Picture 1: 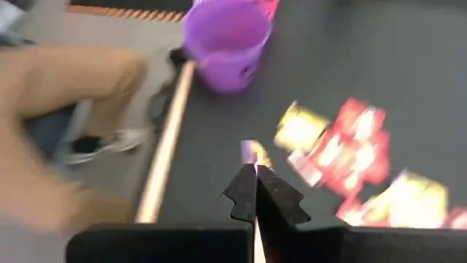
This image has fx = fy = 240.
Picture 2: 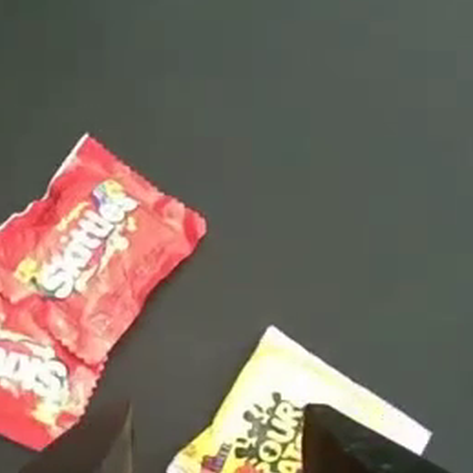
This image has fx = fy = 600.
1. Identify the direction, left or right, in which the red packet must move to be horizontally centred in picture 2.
right
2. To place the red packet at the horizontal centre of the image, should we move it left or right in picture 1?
left
